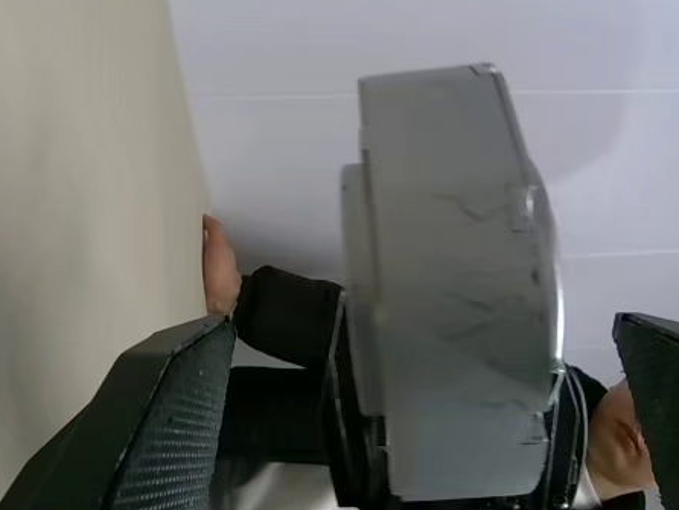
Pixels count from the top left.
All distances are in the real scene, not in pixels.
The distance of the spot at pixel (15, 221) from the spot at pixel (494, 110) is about 6.9 inches.
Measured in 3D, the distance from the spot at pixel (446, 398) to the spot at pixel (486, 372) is 0.3 inches.
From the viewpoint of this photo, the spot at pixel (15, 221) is 8.4 inches away.
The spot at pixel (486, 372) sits 3.7 inches from the camera.
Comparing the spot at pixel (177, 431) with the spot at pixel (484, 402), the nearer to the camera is the spot at pixel (177, 431).
